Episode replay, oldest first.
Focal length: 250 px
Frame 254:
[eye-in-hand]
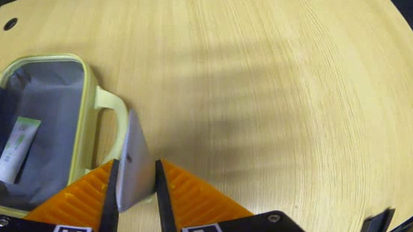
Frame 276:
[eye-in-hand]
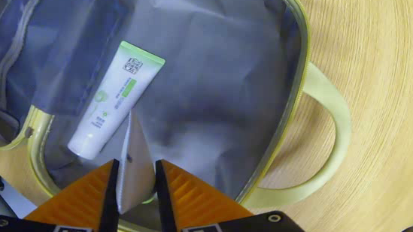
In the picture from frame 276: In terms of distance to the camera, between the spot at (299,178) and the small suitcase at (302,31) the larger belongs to the spot at (299,178).
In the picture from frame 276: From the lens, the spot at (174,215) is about 0.098 m away.
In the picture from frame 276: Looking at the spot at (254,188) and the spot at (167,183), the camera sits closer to the spot at (167,183).
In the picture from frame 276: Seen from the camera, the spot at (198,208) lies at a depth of 0.106 m.
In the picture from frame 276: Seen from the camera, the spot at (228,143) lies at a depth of 0.239 m.
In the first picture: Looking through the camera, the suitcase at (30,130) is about 0.340 m away.
